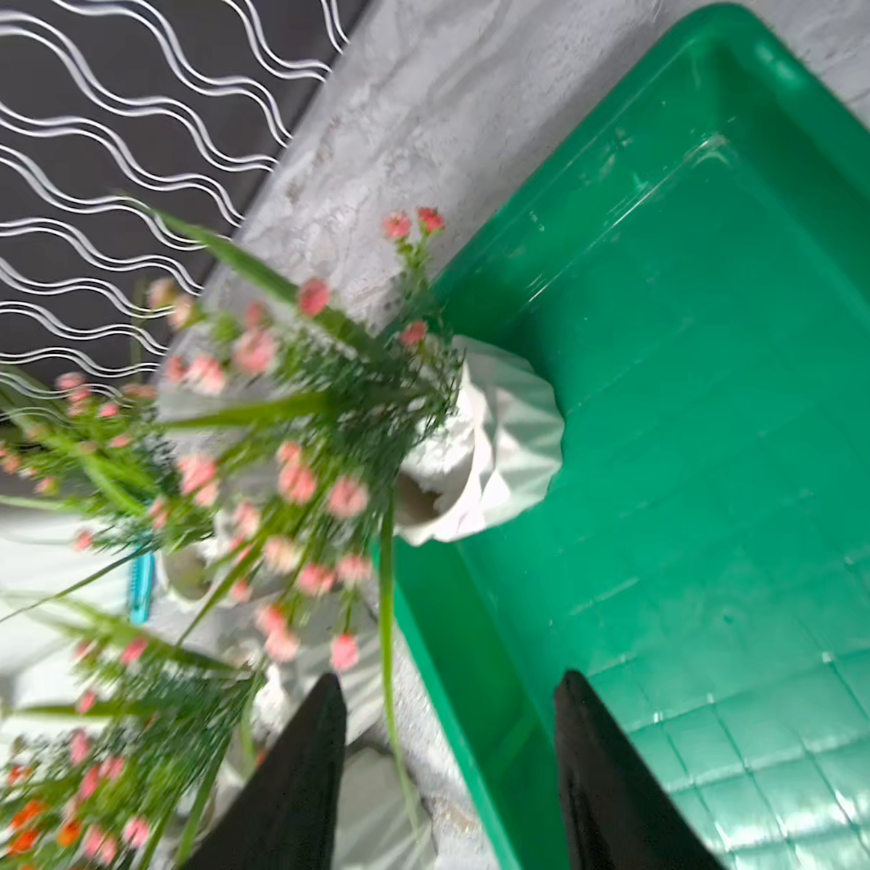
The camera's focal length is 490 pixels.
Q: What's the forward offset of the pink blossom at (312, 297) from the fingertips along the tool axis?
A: Estimated 7 cm.
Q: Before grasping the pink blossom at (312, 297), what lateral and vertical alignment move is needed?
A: Shift 4 cm left and 6 cm up.
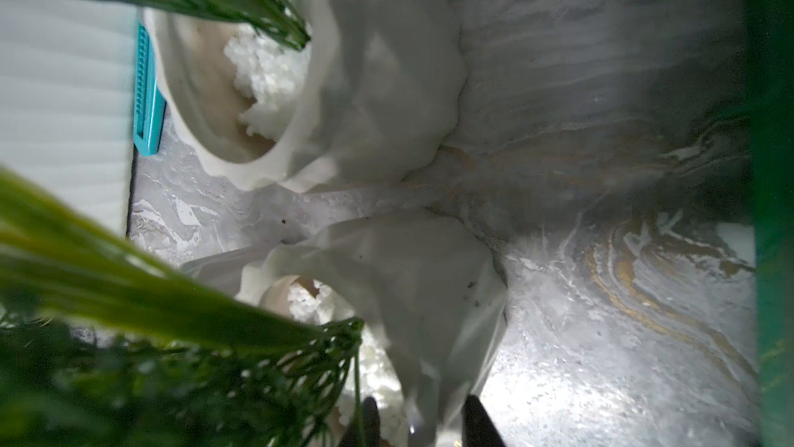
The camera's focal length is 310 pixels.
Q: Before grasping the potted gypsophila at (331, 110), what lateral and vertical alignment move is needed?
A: Shift 3 cm left and 8 cm up.
